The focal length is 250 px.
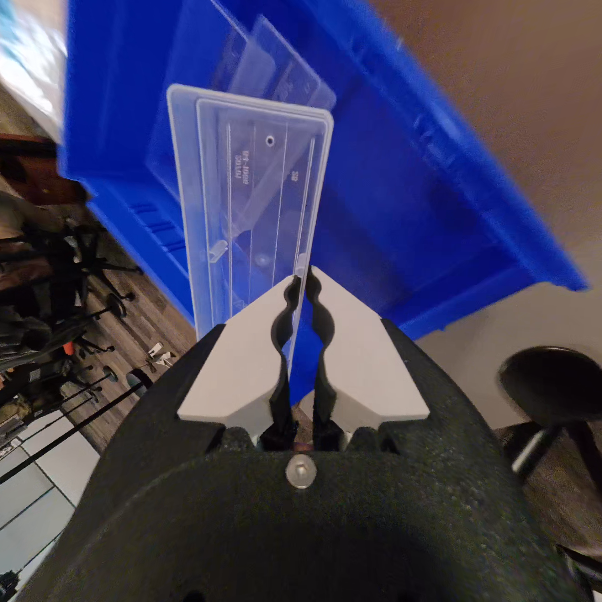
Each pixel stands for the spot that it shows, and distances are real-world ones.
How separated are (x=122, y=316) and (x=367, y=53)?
2.799m

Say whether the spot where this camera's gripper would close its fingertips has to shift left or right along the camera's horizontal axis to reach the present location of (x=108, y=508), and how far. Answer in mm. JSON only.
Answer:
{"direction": "left", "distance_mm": 37}

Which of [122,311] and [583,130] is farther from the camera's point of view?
[122,311]

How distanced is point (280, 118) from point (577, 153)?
0.174 meters

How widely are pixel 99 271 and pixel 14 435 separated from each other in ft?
6.557

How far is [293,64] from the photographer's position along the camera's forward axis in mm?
185

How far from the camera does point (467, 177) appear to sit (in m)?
0.102

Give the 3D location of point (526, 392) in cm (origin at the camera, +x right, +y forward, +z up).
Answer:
(18.6, 20.8, -7.6)

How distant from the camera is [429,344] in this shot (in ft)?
0.775

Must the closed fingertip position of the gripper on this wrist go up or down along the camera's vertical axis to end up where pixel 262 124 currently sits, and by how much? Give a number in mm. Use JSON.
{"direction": "up", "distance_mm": 64}

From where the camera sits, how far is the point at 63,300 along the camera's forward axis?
1.758 meters

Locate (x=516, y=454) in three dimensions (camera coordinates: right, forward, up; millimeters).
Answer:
(200, 234, -142)

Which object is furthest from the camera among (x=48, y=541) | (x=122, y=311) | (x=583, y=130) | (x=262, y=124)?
(x=48, y=541)

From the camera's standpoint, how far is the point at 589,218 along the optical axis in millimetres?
156

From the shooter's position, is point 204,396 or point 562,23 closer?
point 204,396

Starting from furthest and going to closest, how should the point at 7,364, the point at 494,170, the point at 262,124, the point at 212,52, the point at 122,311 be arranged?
the point at 122,311
the point at 7,364
the point at 212,52
the point at 262,124
the point at 494,170

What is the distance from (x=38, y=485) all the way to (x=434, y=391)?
23.807 feet

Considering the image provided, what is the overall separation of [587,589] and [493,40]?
0.491 metres

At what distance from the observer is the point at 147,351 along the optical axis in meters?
2.476

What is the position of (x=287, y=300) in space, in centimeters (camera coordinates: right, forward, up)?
(-0.7, 11.8, 0.0)

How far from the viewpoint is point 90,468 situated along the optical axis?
495.2 centimetres

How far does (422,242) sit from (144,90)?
25.3 centimetres

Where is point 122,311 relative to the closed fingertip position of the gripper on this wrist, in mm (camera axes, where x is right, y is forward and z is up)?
(-1622, 2137, -108)

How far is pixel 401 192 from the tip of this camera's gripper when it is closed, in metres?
0.111

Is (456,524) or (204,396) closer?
(456,524)

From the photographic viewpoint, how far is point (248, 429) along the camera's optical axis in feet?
0.225

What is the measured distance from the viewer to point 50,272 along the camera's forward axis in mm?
1562
